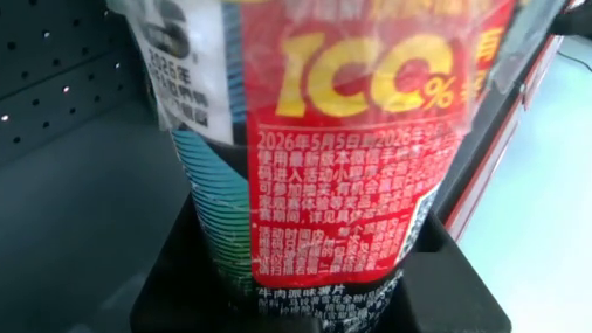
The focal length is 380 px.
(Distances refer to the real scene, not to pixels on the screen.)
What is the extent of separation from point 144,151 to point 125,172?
0.090 ft

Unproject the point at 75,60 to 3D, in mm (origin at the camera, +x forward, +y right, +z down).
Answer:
(296, -179, -87)

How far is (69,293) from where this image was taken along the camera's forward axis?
0.239 metres

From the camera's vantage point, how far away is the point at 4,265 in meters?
0.242

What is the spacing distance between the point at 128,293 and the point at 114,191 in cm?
8.8

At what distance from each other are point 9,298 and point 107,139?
0.483ft

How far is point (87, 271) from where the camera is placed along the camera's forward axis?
9.85 inches

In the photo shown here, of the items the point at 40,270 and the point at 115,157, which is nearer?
the point at 40,270

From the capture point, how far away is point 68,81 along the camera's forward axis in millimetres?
300

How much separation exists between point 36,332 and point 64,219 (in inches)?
3.18

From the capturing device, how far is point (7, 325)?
0.721 feet

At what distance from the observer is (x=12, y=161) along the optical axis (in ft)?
0.965

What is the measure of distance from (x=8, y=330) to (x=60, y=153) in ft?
0.474

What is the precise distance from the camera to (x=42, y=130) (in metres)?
0.304

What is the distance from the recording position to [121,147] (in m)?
0.326

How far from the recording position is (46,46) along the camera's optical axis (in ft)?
0.888

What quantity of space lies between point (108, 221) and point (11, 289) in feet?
0.237

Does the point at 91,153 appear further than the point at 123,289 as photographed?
Yes

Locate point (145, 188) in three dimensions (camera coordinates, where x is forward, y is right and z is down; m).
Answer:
(0.302, -0.121, 0.018)

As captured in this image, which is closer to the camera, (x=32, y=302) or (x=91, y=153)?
(x=32, y=302)

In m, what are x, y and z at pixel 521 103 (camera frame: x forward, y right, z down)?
(0.485, 0.274, -0.078)
